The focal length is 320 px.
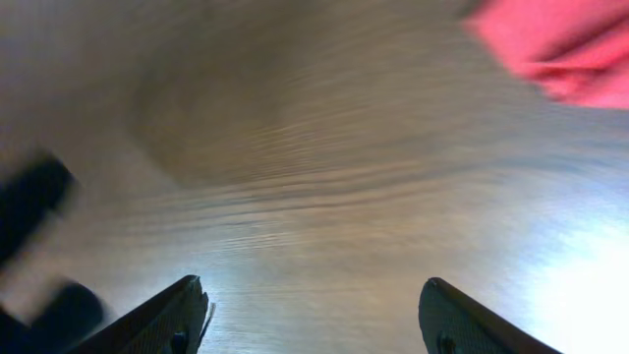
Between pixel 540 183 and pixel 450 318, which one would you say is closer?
pixel 450 318

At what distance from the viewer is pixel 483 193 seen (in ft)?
0.700

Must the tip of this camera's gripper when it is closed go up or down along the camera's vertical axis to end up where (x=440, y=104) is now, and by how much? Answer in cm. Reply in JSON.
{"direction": "up", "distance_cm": 8.2}

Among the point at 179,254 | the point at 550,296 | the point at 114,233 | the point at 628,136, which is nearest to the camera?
the point at 628,136

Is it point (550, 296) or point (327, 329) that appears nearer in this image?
point (550, 296)

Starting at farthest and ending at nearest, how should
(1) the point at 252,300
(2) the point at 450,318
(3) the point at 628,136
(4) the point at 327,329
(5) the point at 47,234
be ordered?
(5) the point at 47,234 > (1) the point at 252,300 > (4) the point at 327,329 > (3) the point at 628,136 > (2) the point at 450,318

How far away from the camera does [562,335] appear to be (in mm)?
213

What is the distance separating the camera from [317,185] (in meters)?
0.254

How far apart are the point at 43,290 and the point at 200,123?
35.4 centimetres

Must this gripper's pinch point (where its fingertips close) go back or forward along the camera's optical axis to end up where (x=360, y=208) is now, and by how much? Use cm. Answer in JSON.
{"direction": "forward", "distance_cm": 15.1}

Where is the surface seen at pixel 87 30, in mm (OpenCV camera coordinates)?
(-217, -141, 306)

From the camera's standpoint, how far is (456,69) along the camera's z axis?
20.4cm

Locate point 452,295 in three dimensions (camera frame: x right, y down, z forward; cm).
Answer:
(3.5, 2.9, 7.8)

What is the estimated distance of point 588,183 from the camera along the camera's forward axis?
192 millimetres

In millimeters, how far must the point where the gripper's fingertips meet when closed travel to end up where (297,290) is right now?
197

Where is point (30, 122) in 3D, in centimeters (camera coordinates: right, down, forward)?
(-32.2, -6.2, 36.2)

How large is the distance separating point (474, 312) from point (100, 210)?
0.389 metres

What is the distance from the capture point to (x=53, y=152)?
0.359m

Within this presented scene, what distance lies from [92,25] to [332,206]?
0.286 metres

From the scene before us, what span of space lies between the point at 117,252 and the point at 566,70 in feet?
1.400

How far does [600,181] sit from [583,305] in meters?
0.082

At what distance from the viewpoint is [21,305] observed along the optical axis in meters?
0.447

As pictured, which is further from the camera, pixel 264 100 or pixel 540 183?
pixel 264 100

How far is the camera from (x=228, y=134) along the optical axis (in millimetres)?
273

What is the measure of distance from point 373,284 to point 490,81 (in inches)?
6.63

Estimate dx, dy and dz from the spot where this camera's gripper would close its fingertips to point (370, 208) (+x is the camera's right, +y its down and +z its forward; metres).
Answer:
(0.044, -0.010, 0.148)

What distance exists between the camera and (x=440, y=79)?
0.209 metres
